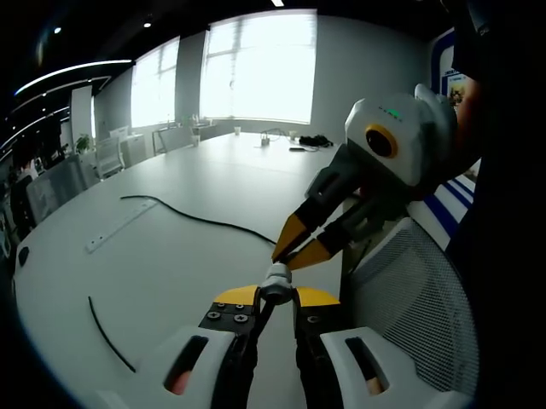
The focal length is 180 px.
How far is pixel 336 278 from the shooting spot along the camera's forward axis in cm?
31.9

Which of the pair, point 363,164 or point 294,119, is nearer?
point 363,164

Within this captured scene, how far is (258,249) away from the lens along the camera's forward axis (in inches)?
15.03

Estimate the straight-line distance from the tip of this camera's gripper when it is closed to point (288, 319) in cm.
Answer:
17.5

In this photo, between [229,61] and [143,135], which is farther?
[143,135]

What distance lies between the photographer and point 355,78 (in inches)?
65.52

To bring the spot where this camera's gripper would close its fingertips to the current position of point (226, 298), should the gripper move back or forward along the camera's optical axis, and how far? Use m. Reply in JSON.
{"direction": "back", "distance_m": 0.025}

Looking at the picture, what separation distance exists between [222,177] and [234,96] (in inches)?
92.42

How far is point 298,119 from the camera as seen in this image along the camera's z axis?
7.434 ft

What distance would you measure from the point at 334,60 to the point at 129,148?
11.976 ft

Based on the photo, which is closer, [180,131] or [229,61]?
[180,131]

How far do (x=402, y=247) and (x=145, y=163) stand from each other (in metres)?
1.289

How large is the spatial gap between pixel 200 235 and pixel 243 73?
2.752 meters

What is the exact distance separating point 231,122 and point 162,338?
9.365ft

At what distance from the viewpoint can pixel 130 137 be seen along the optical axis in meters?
2.427

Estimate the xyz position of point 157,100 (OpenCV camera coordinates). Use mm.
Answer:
(-2575, -2294, 2784)

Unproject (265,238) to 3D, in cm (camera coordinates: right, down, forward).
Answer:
(-2.4, 7.2, 41.0)

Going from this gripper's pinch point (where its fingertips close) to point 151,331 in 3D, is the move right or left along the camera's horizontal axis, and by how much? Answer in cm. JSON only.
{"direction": "left", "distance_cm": 20.0}

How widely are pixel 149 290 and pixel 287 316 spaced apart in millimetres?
252

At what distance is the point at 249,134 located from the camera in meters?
1.892

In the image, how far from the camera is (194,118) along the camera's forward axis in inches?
103.93

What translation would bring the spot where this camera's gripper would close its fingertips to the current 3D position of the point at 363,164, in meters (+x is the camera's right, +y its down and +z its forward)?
(0.077, -0.098, 0.034)

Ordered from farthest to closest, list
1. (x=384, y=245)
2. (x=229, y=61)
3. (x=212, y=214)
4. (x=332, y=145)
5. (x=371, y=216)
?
1. (x=229, y=61)
2. (x=332, y=145)
3. (x=212, y=214)
4. (x=384, y=245)
5. (x=371, y=216)

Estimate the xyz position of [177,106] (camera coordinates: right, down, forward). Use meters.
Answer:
(-1.894, -1.940, 2.709)

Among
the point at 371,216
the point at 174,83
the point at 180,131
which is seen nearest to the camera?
the point at 371,216

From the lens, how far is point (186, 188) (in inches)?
24.21

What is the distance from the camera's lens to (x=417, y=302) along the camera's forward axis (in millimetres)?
163
